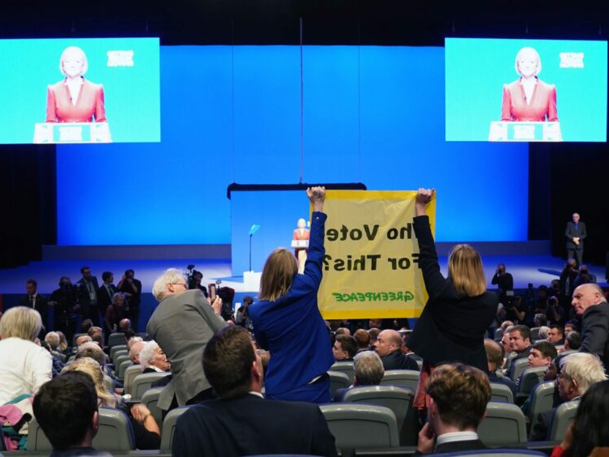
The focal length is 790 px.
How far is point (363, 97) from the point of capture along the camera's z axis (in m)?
18.5

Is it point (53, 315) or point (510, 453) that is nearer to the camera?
point (510, 453)

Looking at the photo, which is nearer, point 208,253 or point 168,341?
point 168,341

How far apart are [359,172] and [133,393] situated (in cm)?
1428

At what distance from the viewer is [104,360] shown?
5.25 m

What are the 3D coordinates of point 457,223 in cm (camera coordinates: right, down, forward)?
(373, -13, 1917)

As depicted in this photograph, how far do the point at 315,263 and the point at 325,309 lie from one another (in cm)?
44

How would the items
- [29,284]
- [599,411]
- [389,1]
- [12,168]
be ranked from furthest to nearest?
[12,168] > [389,1] > [29,284] > [599,411]

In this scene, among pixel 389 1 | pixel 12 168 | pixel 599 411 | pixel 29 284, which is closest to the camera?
pixel 599 411

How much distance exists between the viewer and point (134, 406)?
11.7 ft

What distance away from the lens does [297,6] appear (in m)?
12.8

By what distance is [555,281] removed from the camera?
460 inches

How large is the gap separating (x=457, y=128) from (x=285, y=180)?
240 inches

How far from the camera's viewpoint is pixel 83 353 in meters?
4.95

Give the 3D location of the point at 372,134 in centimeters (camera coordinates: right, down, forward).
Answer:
(160, -223, 1868)

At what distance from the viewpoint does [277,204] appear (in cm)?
1500

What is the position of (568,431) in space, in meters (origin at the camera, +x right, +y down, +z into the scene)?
(0.78, 0.60, 2.34)

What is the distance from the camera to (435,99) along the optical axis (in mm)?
18576

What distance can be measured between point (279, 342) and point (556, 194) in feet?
51.1

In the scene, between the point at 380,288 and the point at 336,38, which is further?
the point at 336,38

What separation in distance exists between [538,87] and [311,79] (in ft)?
21.3

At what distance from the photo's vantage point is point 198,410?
2.32 meters

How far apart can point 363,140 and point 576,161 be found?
15.8ft
